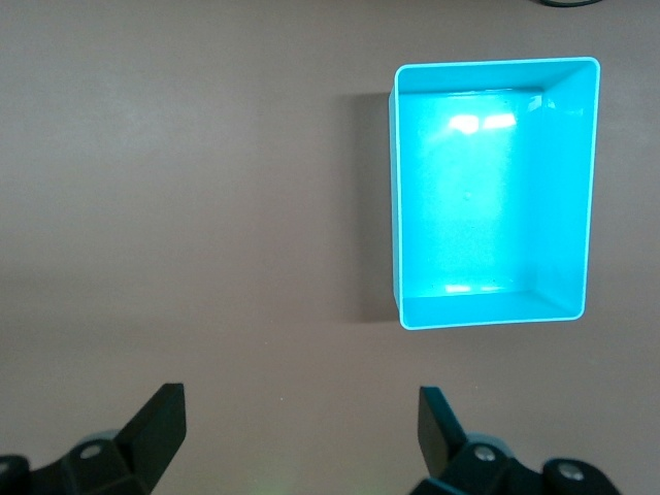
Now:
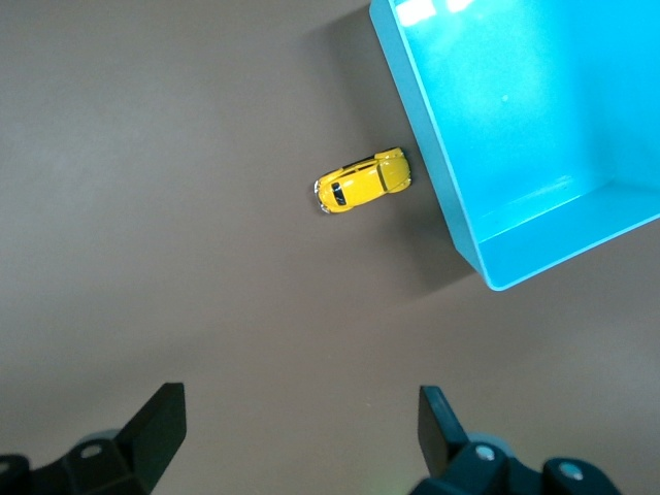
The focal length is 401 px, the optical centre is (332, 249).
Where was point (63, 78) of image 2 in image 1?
[161, 59]
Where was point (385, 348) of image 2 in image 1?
[310, 352]
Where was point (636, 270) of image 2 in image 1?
[532, 371]
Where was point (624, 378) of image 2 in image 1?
hidden
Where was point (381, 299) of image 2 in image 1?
[321, 311]
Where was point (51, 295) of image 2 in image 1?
[76, 204]
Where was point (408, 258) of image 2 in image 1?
[355, 287]
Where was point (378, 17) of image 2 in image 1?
[391, 103]
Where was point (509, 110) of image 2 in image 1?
[468, 206]
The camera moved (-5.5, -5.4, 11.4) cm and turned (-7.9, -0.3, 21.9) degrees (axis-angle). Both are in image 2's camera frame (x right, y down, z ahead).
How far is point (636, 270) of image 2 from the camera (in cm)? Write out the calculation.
Match in image 1: (532, 371)
Lens distortion: small
Corrected for the turn = (532, 371) rotated by (7.9, 0.3, -21.9) degrees = (551, 233)
Disparity in x = 551 − 636 = -85 px
Pixels from centre = 551 − 332 = 219 px
Depth = (focal length × move right − pixels from centre × move ahead) / disparity = (401 × (-5.5) − 219 × 11.4) / (-85) = (-2205.5 − 2496.6) / (-85) = -4702.1 / (-85) = 55.3 cm
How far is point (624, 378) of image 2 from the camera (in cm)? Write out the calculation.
Match in image 1: hidden, so can't triangulate
Depth by eye ≈ 59.8 cm
